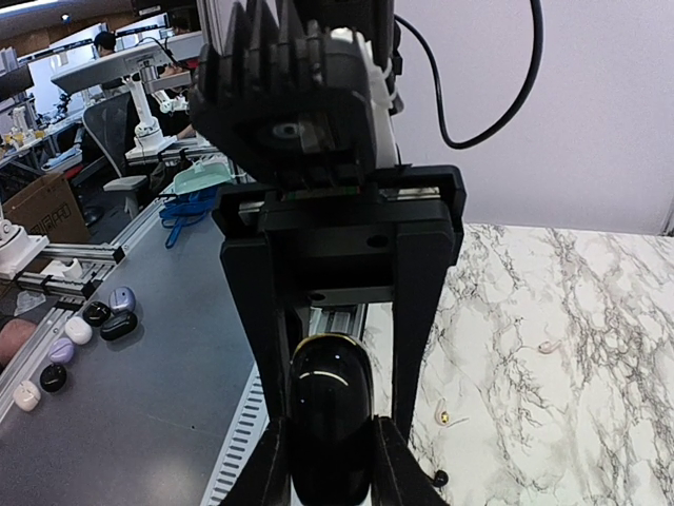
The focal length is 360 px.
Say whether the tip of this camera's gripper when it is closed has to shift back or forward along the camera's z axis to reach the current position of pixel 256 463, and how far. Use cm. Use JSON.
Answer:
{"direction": "back", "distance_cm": 2.4}

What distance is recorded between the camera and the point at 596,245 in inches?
22.38

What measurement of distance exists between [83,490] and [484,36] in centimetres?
88.4

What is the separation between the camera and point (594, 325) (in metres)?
0.424

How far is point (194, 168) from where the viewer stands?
89.9 centimetres

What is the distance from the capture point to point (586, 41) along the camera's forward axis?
0.463m

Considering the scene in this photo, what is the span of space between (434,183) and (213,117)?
9.3 cm

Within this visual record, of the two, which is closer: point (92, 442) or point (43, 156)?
point (92, 442)

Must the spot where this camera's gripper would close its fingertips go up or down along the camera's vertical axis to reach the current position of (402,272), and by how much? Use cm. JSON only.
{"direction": "up", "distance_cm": 4.5}

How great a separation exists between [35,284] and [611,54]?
1231mm

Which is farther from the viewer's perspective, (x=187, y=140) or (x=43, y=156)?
(x=43, y=156)

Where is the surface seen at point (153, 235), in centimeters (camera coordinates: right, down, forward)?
(-38.2, -3.3, 73.2)

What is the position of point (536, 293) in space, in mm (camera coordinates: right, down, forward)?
(320, 65, 493)

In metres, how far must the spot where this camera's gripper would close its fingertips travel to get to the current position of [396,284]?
0.053

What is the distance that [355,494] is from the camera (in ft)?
0.264

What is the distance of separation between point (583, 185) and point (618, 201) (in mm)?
111

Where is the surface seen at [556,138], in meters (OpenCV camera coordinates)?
(0.444, -0.217, 0.586)

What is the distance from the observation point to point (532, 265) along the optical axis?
54.6 centimetres

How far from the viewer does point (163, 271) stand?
624 millimetres

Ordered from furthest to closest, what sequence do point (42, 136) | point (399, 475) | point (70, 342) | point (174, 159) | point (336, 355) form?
point (42, 136), point (174, 159), point (70, 342), point (336, 355), point (399, 475)

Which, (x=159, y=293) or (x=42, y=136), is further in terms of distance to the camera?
(x=42, y=136)

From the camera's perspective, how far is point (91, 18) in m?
3.078

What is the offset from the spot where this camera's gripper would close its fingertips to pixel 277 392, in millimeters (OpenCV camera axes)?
(-18, -4, 23)

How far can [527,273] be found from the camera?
20.92 inches

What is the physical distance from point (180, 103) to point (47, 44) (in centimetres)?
367.9

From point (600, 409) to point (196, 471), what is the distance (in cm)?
47.3

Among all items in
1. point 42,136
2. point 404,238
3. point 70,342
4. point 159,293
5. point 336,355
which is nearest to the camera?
point 336,355
